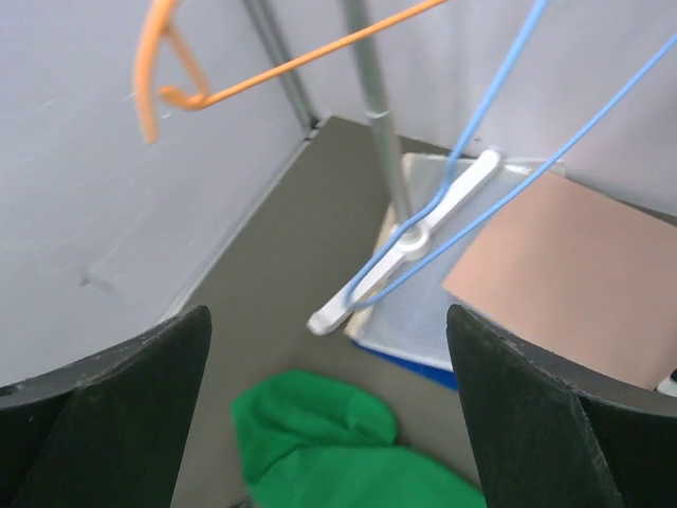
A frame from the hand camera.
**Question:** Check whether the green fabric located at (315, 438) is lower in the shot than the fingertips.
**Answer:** yes

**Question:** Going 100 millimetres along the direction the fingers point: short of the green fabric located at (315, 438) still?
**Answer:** no

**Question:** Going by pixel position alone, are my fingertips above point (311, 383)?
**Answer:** yes

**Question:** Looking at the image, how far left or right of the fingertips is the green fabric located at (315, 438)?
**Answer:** 2.3 centimetres to the left

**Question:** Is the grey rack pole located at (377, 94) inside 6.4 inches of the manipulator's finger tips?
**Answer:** no

